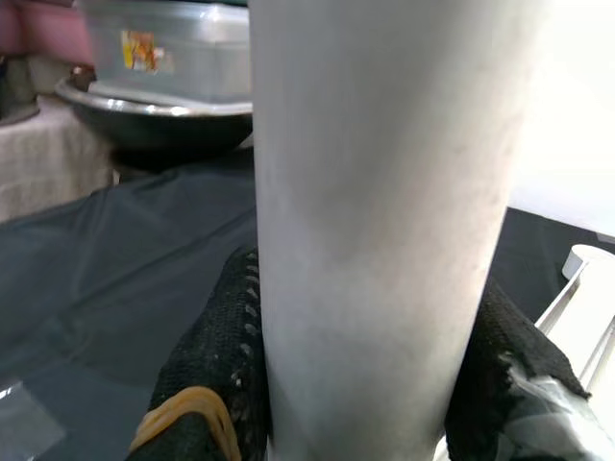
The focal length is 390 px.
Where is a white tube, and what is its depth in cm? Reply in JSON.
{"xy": [389, 105], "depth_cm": 4.7}
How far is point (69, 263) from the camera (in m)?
0.34
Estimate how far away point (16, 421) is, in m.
0.22
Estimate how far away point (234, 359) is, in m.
0.06
